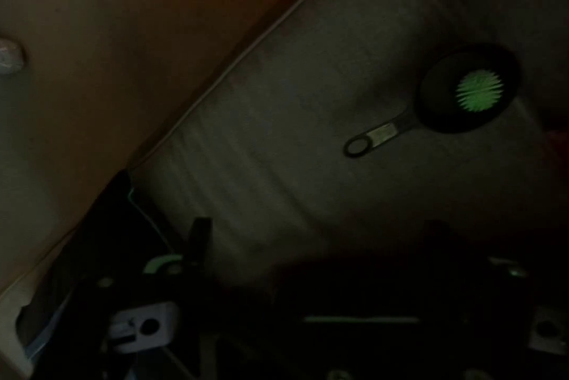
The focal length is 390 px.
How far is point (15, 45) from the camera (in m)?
1.150
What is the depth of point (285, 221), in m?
0.537
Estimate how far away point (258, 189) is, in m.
0.532
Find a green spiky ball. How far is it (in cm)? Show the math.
Location: (481, 85)
Opposite edges: (479, 69), (479, 111)
Apparent span = 111 − 69 = 42 px
Actual span ≈ 3.9 cm
Depth = focal length × actual span / apparent span = 390 × 3.9 / 42 = 36.2 cm
